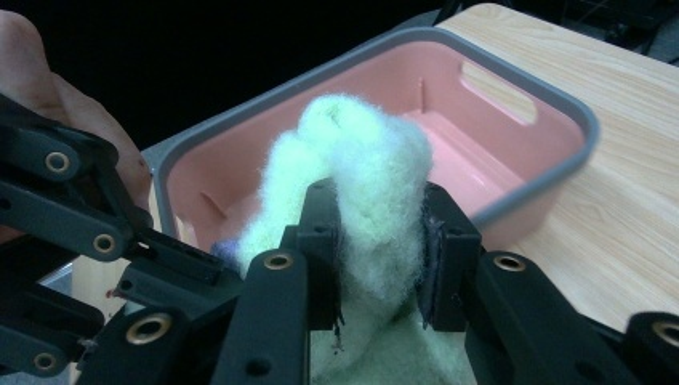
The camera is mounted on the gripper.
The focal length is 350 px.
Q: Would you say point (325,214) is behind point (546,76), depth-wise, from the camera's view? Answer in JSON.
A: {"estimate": false}
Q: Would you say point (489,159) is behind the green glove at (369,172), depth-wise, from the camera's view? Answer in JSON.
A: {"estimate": true}
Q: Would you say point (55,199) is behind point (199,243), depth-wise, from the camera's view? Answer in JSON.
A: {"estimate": false}
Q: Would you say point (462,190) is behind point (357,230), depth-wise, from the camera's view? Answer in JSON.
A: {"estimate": true}
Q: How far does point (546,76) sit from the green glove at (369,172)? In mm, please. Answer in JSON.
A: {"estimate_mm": 376}
